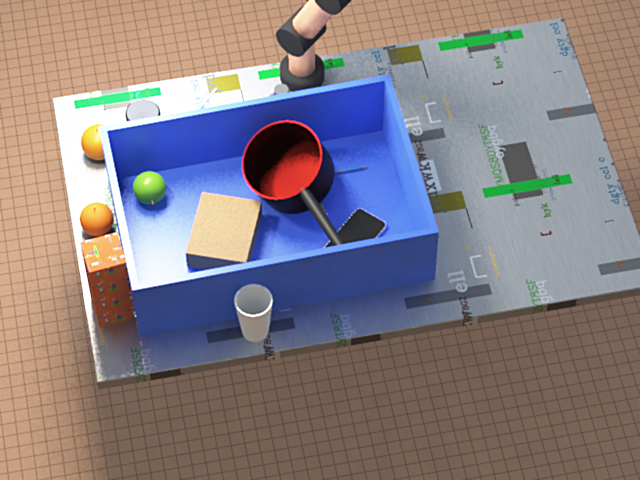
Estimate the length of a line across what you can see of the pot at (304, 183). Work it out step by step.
Physical size: about 15.1 cm
Opposite edges: (278, 210), (330, 158)
Size in pixels = sqrt((330 - 278)^2 + (210 - 158)^2) = 74 px
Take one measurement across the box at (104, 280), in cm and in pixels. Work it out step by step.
Physical size: about 7.8 cm
Opposite edges: (88, 284), (128, 276)
Size in pixels = sqrt((128 - 88)^2 + (284 - 276)^2) = 41 px
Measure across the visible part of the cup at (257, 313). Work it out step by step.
Physical size: about 6.3 cm
Opposite edges: (237, 313), (270, 313)
Size in pixels = 270 - 237 = 33 px
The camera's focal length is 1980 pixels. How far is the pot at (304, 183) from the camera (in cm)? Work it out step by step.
Distance from the camera = focal length * physical size / size in pixels = 1980 * 15.1 / 74 = 404.0 cm
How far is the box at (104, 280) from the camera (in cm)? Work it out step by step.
Distance from the camera = focal length * physical size / size in pixels = 1980 * 7.8 / 41 = 376.7 cm
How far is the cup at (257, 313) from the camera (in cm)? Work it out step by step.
Distance from the camera = focal length * physical size / size in pixels = 1980 * 6.3 / 33 = 378.0 cm
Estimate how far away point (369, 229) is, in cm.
401.8
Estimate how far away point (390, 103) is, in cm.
401.5
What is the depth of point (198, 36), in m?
5.12
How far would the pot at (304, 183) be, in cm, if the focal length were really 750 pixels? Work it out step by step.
Distance from the camera = focal length * physical size / size in pixels = 750 * 15.1 / 74 = 153.0 cm
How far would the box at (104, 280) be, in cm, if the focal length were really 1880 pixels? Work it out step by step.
Distance from the camera = focal length * physical size / size in pixels = 1880 * 7.8 / 41 = 357.7 cm
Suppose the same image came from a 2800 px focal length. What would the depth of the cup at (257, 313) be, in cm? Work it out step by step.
Distance from the camera = focal length * physical size / size in pixels = 2800 * 6.3 / 33 = 534.5 cm
